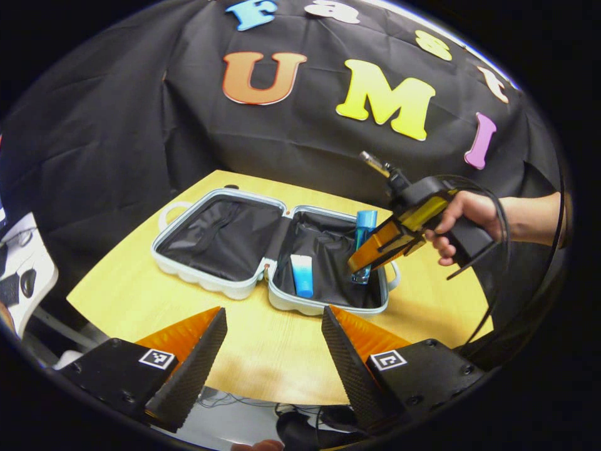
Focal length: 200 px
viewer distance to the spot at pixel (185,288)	31.4 centimetres
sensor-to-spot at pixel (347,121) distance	60.3 centimetres
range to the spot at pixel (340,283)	41.0 centimetres
